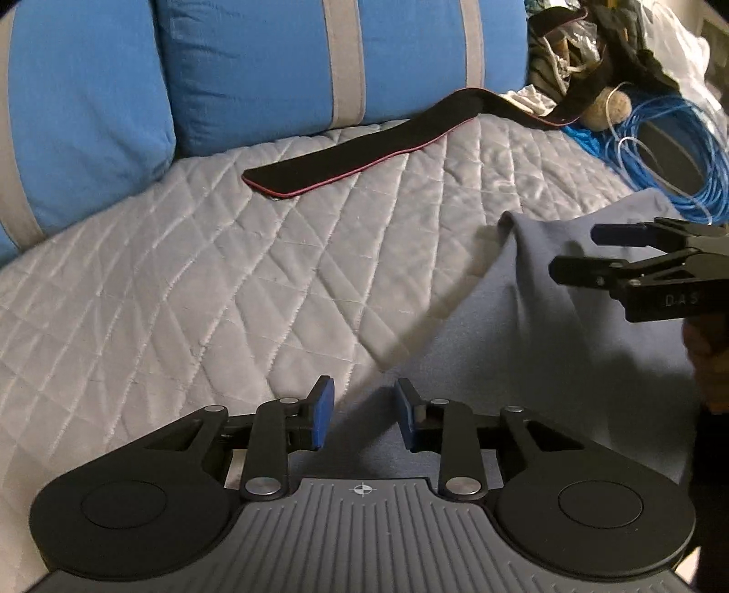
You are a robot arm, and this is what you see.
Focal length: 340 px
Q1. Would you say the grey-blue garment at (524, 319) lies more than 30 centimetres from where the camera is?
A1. nope

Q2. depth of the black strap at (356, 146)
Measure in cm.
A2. 34.5 centimetres

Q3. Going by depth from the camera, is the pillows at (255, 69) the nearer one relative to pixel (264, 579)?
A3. nope

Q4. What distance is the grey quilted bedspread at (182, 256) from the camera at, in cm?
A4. 23.2 centimetres

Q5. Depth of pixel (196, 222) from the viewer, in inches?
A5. 10.3 inches

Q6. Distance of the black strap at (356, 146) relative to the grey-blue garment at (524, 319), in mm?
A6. 259 millimetres

